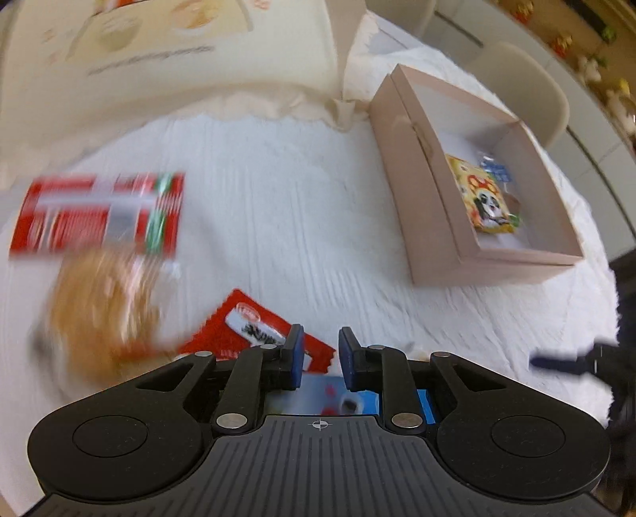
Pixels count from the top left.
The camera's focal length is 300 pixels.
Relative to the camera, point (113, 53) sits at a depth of 144 mm.
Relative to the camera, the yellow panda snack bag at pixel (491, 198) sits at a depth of 248 mm.
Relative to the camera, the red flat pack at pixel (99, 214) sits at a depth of 157 mm.
